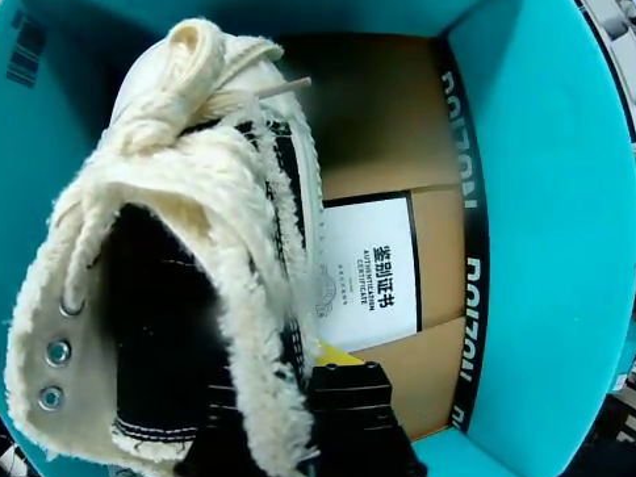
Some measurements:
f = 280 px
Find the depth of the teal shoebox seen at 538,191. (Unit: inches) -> Somewhere near 5.2 inches.
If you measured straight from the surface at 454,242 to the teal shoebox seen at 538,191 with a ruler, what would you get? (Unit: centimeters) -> Straight line: 8.7 centimeters.
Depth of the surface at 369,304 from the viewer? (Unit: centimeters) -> Depth: 20.2 centimeters.
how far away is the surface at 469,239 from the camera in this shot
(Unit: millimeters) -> Somewhere near 201 millimeters.
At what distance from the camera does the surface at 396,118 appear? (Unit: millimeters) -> Around 194 millimeters.
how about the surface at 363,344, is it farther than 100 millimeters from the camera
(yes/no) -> yes
